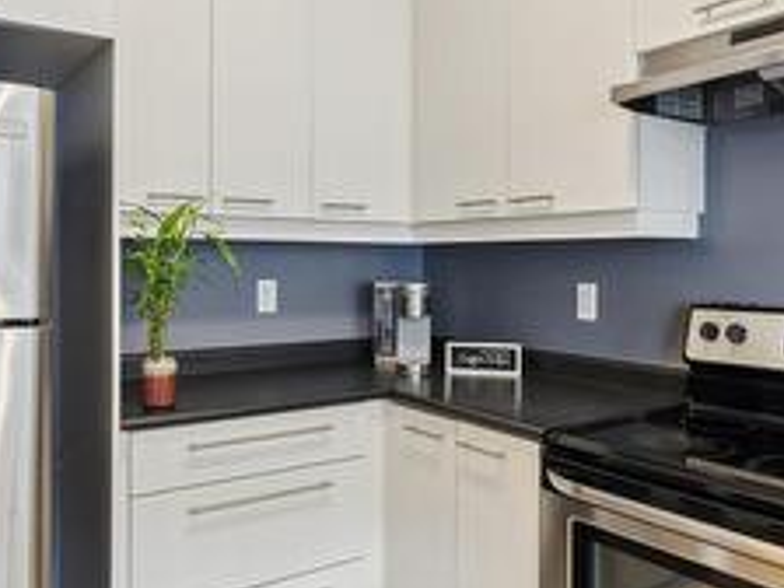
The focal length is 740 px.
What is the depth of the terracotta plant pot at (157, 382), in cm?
195.1
